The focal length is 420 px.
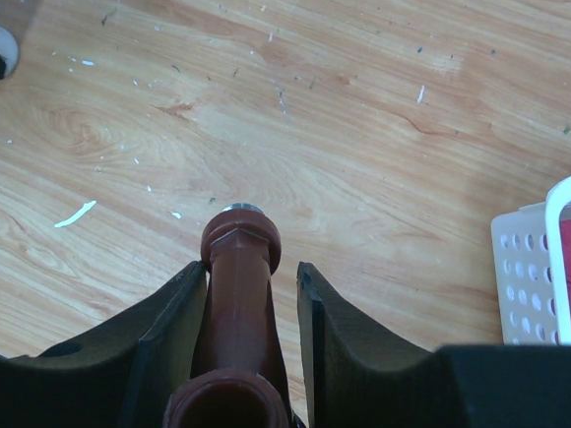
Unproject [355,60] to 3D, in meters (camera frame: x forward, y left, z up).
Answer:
(0.278, -0.046, 0.100)

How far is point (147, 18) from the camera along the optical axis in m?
0.29

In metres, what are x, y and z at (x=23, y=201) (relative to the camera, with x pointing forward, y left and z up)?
(0.286, 0.183, 0.009)

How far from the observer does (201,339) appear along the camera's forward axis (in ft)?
0.34

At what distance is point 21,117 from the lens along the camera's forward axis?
11.41 inches

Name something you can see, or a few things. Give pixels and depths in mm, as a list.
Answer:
- dark reddish-brown tap [237, 288]: 116 mm

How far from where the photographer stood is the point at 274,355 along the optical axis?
0.330 feet

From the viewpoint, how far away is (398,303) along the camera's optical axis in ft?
0.88

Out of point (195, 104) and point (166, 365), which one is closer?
point (166, 365)

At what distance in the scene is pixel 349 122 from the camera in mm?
276

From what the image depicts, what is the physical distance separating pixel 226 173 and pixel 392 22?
0.15 meters

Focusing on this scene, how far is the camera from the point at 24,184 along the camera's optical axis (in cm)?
28.7

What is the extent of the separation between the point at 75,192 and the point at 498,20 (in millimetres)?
301

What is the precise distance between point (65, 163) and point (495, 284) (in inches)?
11.56

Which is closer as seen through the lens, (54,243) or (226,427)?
(226,427)

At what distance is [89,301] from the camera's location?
0.28 meters

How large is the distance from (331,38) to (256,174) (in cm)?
10.2
